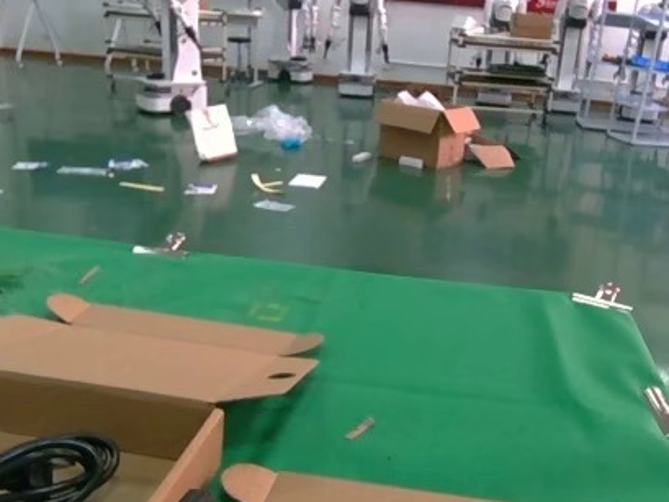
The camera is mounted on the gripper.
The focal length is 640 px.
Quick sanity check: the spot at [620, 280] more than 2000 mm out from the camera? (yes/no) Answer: Yes.
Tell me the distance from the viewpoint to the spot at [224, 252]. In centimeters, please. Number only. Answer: 293.3
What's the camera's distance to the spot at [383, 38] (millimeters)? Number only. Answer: 6225
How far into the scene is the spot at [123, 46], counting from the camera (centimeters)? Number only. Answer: 655.6
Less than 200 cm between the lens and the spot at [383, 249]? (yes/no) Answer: No.
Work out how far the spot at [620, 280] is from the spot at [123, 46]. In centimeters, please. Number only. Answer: 551.7
